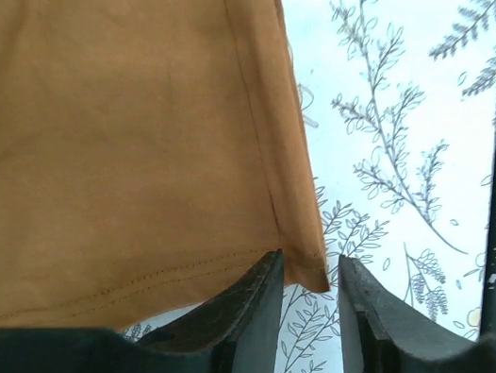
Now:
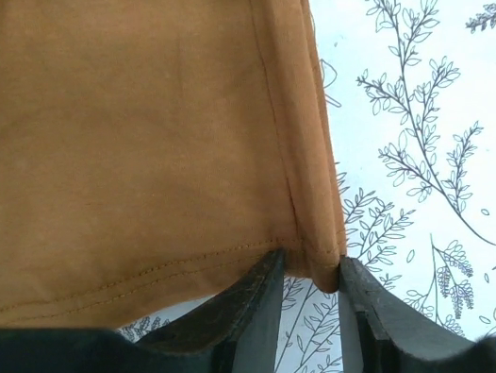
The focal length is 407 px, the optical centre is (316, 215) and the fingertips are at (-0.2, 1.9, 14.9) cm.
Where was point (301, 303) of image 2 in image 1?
[284, 310]
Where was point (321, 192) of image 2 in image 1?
[305, 200]
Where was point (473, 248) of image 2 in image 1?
[445, 256]
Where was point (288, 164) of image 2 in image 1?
[271, 177]
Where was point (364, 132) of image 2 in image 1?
[339, 150]
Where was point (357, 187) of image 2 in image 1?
[335, 200]
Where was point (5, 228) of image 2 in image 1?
[9, 237]
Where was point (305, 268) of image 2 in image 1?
[291, 274]
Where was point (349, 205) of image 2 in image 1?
[328, 217]
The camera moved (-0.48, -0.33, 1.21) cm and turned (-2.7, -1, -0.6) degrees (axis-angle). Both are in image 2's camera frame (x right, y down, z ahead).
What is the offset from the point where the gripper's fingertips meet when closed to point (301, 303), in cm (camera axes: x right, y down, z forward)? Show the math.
Match in image 1: (284, 310)
Lens distortion: small
Without the rotation = (284, 310) rotated by (2.7, 1, 0.6) degrees = (291, 290)
Parallax in y = 290 - 303 = -13 px
Pixels from centre = 290 - 215 = 75 px
Depth = (focal length · move down - pixels from centre · move ahead) / parallax = (407 · (-0.33) - 75 · 1.21) / (-13) = (-134.31 - 90.75) / (-13) = -225.06 / (-13) = 17.3 cm
Right of the camera = (x - centre x) · depth / focal length = (301 - 316) · 17.3 / 407 = -0.6 cm
Down from the camera = (y - centre y) · depth / focal length = (303 - 215) · 17.3 / 407 = 3.7 cm
Offset = (right, down, depth) - fingertips = (-0.6, 3.7, 17.3) - (-0.2, 1.9, 14.9) = (-0.4, 1.8, 2.4) cm
Between the fingers? no
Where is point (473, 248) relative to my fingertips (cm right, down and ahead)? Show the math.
Match in image 1: (445, 256)
Lens distortion: small
Without the rotation = (445, 256) rotated by (2.7, 1, 0.6) degrees = (452, 238)
Parallax in x = 452 - 473 = -21 px
Pixels from centre = 452 - 316 = 136 px
Depth = (focal length · move right - pixels from centre · move ahead) / parallax = (407 · (-0.48) - 136 · 1.21) / (-21) = (-195.36 - 164.56) / (-21) = -359.92 / (-21) = 17.1 cm
Right of the camera = (x - centre x) · depth / focal length = (473 - 316) · 17.1 / 407 = 6.6 cm
Down from the camera = (y - centre y) · depth / focal length = (248 - 215) · 17.1 / 407 = 1.4 cm
Offset = (right, down, depth) - fingertips = (6.6, 1.4, 17.1) - (-0.2, 1.9, 14.9) = (6.8, -0.5, 2.2) cm
Between the fingers? no
